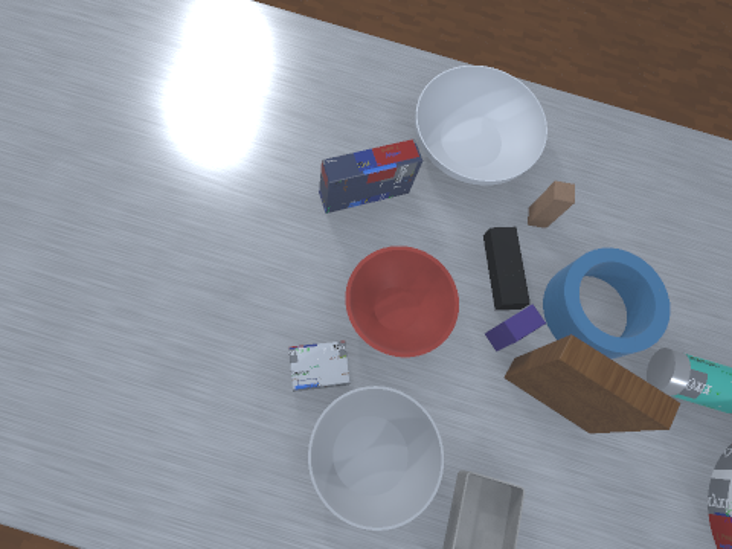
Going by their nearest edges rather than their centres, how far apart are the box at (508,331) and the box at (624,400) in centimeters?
1.4

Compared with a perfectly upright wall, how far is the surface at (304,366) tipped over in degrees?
90

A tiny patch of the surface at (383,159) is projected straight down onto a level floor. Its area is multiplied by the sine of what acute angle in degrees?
90

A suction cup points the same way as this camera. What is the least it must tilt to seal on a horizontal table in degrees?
19

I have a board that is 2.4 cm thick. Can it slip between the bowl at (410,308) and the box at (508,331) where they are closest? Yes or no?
Yes

